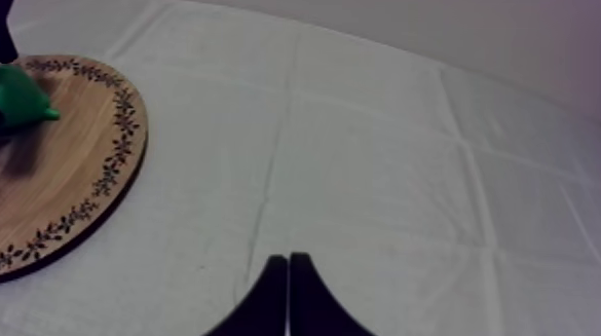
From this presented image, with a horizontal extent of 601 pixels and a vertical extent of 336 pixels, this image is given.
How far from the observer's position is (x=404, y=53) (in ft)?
1.996

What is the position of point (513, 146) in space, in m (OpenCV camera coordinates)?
(0.297, -0.031, 0.502)

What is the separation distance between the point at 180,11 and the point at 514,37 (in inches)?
21.19

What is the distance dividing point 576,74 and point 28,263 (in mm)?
832

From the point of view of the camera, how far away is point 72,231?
0.867ft

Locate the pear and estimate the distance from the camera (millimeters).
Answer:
(11, 92), 295 millimeters

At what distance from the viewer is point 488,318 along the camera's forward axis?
0.302 metres

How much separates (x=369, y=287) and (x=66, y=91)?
14.43 inches

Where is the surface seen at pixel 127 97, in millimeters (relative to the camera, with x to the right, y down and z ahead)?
(-181, -75, 388)

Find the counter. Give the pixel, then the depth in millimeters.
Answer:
[410,187], 397 millimeters

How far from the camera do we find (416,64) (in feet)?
1.941

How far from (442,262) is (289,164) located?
170 mm

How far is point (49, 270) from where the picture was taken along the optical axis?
0.246 meters

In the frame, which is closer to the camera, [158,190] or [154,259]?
[154,259]

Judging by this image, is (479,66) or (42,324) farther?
(479,66)

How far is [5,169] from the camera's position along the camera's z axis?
29.2 centimetres

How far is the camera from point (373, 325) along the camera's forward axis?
0.925 ft

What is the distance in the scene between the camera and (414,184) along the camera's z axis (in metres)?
0.402

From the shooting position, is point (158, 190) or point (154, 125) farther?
point (154, 125)
